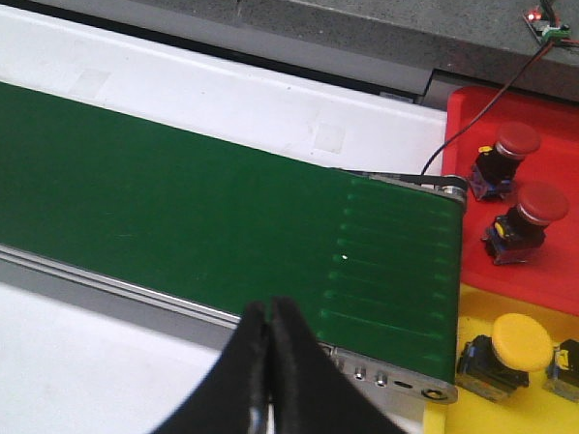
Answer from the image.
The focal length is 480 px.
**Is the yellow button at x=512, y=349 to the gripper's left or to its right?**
Right for the yellow button at x=512, y=349.

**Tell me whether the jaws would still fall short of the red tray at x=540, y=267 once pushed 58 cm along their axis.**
No

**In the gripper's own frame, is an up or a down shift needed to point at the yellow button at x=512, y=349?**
Shift down.

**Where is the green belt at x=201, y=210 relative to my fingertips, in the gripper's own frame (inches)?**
In the end effector's own frame, reaching the green belt at x=201, y=210 takes a move of 2.1 in left, 2.3 in down and 9.4 in forward.

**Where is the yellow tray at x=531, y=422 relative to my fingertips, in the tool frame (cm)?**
It's 18.7 cm right, 19.7 cm down and 17.4 cm forward.

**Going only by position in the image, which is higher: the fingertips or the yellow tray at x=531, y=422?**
In the image, the fingertips appear higher than the yellow tray at x=531, y=422.

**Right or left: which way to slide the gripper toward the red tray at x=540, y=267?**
Right, as far as I can tell.

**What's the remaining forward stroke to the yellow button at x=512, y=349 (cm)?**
15.4 cm forward.

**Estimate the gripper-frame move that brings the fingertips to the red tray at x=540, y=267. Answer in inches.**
Measured from the fingertips in the gripper's own frame, the red tray at x=540, y=267 lies 9.4 in right, 5.0 in down and 11.2 in forward.

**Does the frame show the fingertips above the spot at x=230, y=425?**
Yes.

